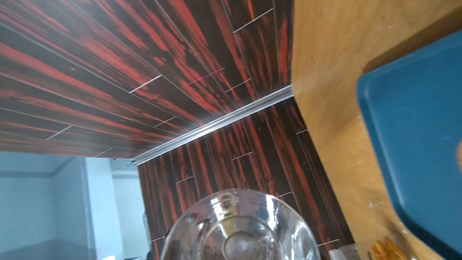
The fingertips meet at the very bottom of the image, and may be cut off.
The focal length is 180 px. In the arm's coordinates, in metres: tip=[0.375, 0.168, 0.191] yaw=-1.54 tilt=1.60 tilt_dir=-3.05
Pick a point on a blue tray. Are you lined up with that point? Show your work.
Blue tray: at (425, 97)
Going straight down, the gripper lands: right of the image
Gap right in the image ≈ 0.027 m, after correcting for the viewing angle (in raw pixels, the point is left of the landing spot)
Gap up in the image ≈ -0.115 m
Image right, in the arm's axes = (cos(yaw), sin(yaw)) = (cos(-1.54), sin(-1.54)) = (0.031, -1.000)
Image up, in the arm's axes = (-sin(yaw), cos(yaw)) = (1.000, 0.031)
Move = gap right × image right + gap up × image up = 0.027 × (0.031, -1.000) + (-0.115) × (1.000, 0.031) = (-0.114, -0.031) m
Goal = tip + move = (0.375, 0.168) + (-0.114, -0.031) = (0.261, 0.137) m
Length of the move = √((-0.114)² + (-0.031)²) = 0.118 m
Lined up (within 0.02 m)? 0.118 ≥ 0.02, so no
